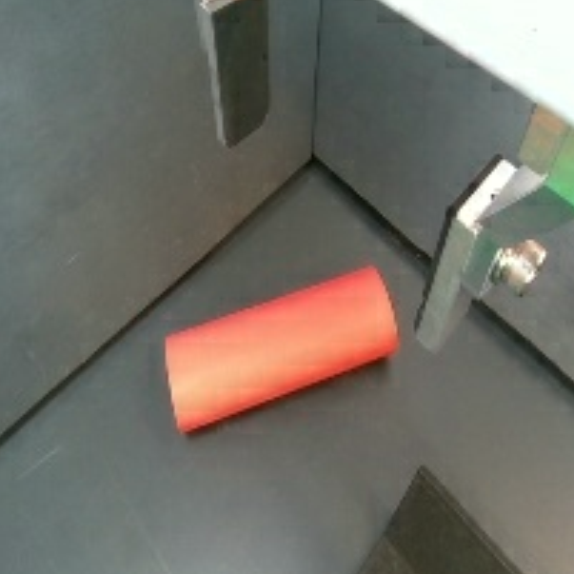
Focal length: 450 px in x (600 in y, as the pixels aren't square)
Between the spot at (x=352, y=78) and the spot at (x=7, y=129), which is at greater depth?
spot at (x=352, y=78)
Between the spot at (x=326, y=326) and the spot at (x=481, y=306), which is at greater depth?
spot at (x=481, y=306)
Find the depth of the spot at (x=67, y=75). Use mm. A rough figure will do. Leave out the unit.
311
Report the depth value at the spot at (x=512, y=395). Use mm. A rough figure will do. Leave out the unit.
304
